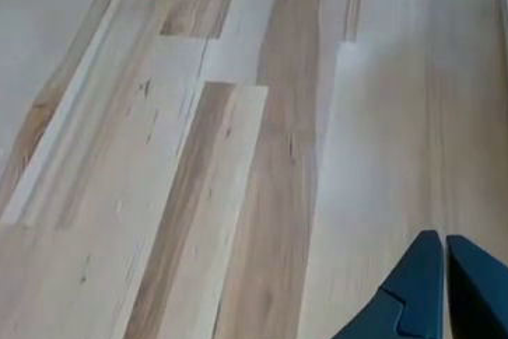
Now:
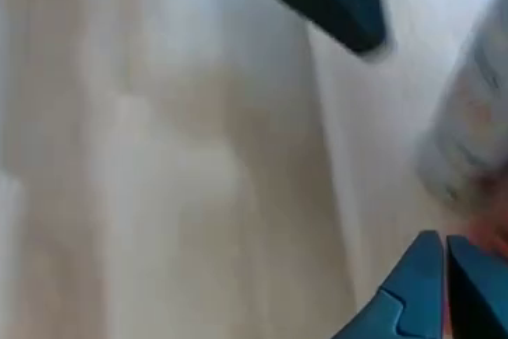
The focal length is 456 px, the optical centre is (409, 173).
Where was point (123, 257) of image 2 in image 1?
[332, 156]
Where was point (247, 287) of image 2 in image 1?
[424, 200]
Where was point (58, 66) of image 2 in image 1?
[303, 15]
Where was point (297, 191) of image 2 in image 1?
[474, 133]
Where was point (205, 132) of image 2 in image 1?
[404, 76]
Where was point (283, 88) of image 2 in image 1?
[471, 52]
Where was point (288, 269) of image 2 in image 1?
[461, 194]
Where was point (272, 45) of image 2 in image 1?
[465, 18]
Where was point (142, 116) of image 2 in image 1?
[357, 58]
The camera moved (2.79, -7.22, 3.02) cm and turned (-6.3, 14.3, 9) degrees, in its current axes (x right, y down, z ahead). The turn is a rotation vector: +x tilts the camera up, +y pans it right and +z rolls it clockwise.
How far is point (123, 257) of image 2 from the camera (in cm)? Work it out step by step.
Same point in image 1: (332, 156)
Lens distortion: small
Corrected for the turn = (332, 156) rotated by (6.3, -14.3, -9) degrees = (200, 125)
Shift in y = 125 - 257 = -132 px
Pixels from centre = 125 - 173 = -48 px
Depth = (focal length * move down - pixels from centre * move ahead) / shift = (456 * (-7.22) - (-48) * 3.02) / (-132) = (-3292.32 - (-144.96)) / (-132) = -3147.36 / (-132) = 23.8 cm
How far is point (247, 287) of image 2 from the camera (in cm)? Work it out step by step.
Same point in image 1: (424, 200)
Lens distortion: small
Corrected for the turn = (424, 200) rotated by (6.3, -14.3, -9) degrees = (309, 156)
Shift in y = 156 - 287 = -131 px
Pixels from centre = 156 - 173 = -17 px
Depth = (focal length * move down - pixels from centre * move ahead) / shift = (456 * (-7.22) - (-17) * 3.02) / (-131) = (-3292.32 - (-51.34)) / (-131) = -3240.98 / (-131) = 24.7 cm
